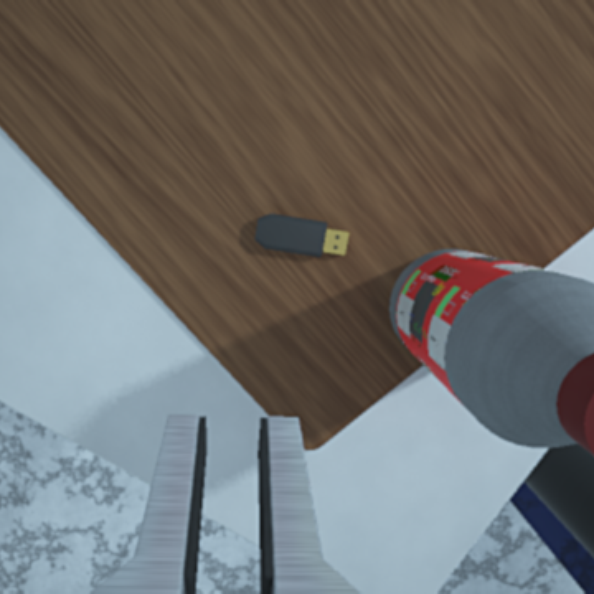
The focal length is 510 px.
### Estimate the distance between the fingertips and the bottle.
95 millimetres in a straight line.

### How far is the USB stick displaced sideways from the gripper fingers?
It's 30 millimetres to the right.

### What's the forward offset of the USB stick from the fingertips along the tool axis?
The USB stick: 148 millimetres.

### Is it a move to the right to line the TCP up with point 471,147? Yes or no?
Yes.

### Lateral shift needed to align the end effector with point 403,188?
My estimate is 84 millimetres to the right.

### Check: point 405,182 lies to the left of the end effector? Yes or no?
No.

